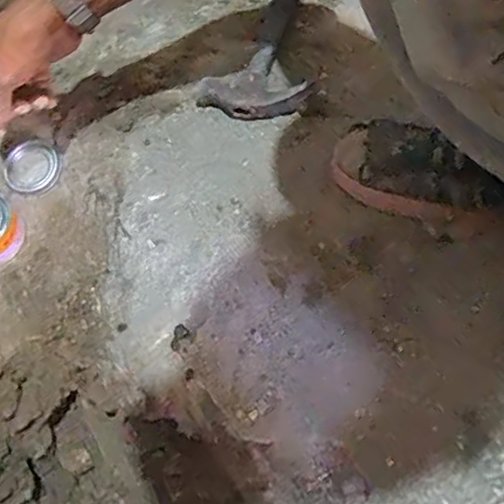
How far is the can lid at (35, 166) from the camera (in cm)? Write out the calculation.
Endpoints: (2, 166), (61, 166)
Physical size ≈ 6.3 cm
Size in pixels = 61 - 2 = 59 px
Focal length ≈ 560 px
Depth = focal length × physical size / size in pixels = 560 × 6.3 / 59 = 59.8 cm
